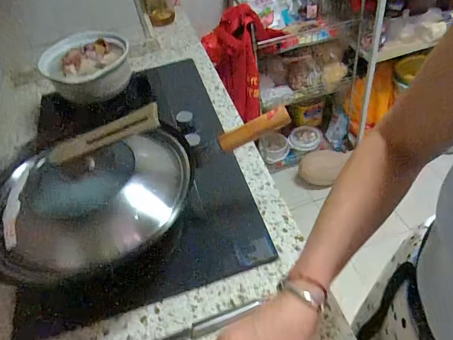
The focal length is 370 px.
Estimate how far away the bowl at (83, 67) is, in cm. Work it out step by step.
Edge pixels: (37, 67), (131, 67)
True span ≈ 22.6 cm
Span in the image = 131 − 37 = 94 px
Distance from the camera = focal length × true span / span in the image = 370 × 22.6 / 94 = 89.0 cm
